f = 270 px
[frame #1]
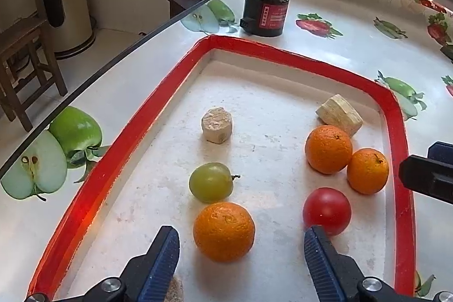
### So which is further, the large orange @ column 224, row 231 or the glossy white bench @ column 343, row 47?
the glossy white bench

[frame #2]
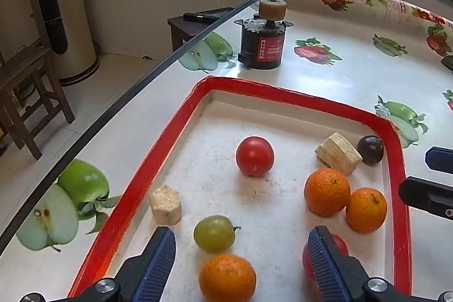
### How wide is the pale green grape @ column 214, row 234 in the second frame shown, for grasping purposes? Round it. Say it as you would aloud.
three centimetres

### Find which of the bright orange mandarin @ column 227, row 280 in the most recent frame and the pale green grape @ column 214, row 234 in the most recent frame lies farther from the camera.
the pale green grape

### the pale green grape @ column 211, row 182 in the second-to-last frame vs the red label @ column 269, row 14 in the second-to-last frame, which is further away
the red label

